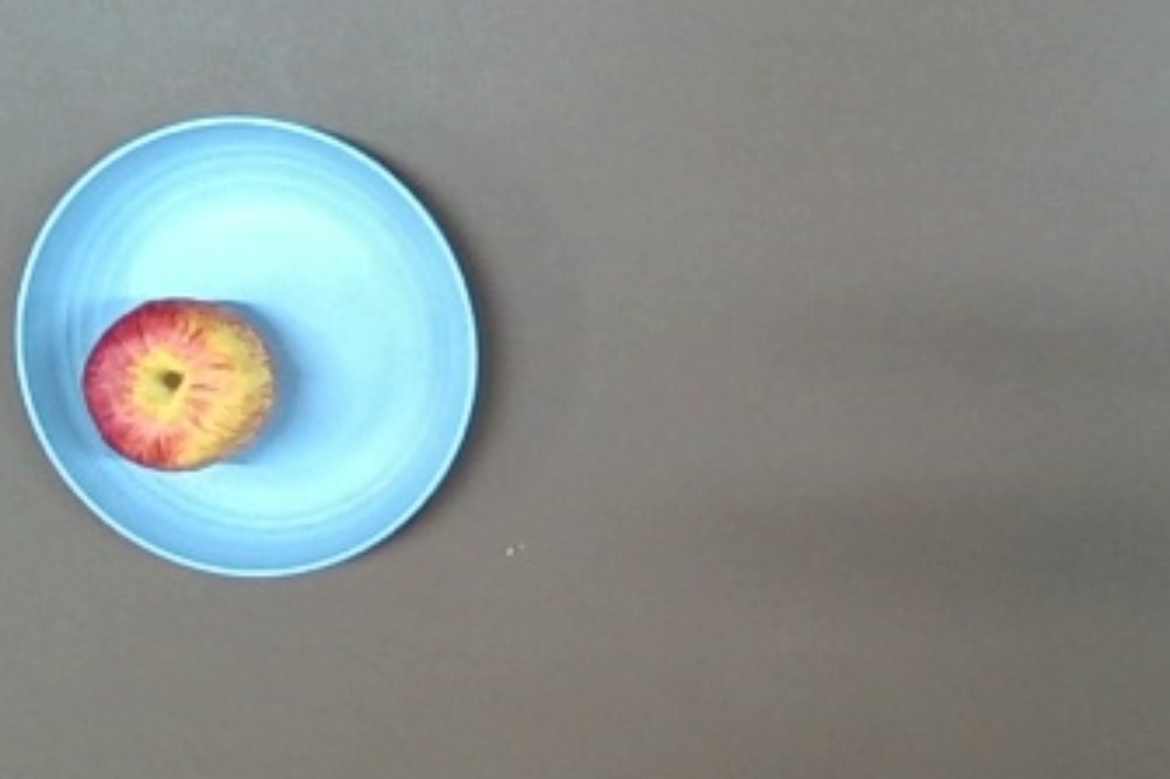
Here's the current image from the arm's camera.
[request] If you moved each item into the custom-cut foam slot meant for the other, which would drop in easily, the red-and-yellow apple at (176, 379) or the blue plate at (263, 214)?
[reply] the red-and-yellow apple
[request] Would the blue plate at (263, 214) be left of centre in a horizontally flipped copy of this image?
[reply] no
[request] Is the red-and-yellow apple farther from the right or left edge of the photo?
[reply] right
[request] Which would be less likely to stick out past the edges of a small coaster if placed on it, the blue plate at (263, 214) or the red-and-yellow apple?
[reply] the red-and-yellow apple
